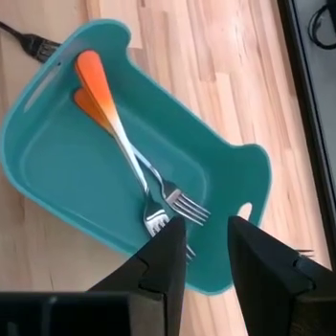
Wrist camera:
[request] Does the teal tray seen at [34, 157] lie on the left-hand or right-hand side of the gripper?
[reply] Left.
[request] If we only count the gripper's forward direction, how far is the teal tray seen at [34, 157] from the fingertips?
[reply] 14.2 centimetres.
